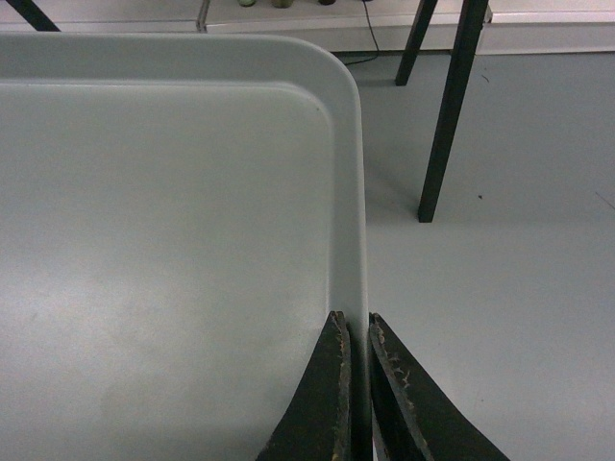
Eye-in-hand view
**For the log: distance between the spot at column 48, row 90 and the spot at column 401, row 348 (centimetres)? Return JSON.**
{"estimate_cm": 15.9}

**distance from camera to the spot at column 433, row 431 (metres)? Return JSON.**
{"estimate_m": 0.061}

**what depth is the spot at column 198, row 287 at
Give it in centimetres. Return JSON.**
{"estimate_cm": 11.1}

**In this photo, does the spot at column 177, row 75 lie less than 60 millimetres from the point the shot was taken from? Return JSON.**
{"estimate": false}

